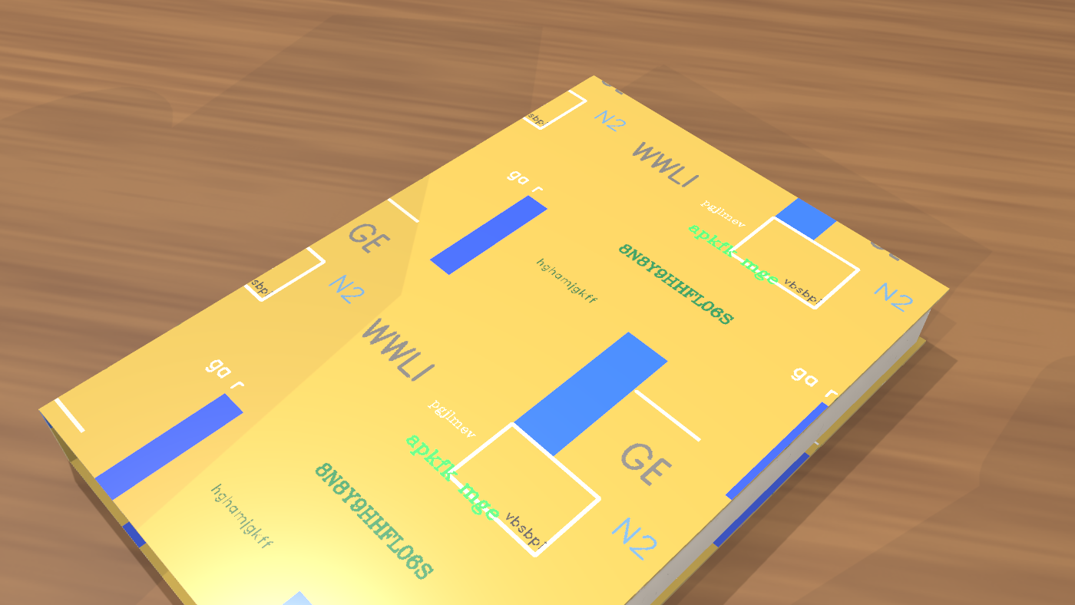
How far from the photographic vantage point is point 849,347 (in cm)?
23.3

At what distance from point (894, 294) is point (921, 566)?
0.206ft

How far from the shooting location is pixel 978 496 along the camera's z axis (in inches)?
9.10

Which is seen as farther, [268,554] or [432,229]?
[432,229]

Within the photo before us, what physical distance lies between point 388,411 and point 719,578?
7.8 cm

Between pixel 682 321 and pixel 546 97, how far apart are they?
0.378ft

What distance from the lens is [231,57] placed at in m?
0.338

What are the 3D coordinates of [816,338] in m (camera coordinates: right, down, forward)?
(0.063, 0.008, 0.235)

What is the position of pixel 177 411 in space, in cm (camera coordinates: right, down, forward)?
(-7.6, 2.3, 22.0)

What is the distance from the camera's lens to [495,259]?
0.250m

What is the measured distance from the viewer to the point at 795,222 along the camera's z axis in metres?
0.260

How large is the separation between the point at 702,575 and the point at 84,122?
0.227 meters

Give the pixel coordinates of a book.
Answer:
(503, 380)

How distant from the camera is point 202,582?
19.4 cm

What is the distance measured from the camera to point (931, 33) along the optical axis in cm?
35.1

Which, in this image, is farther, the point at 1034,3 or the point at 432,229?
the point at 1034,3

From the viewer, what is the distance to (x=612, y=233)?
25.7 cm
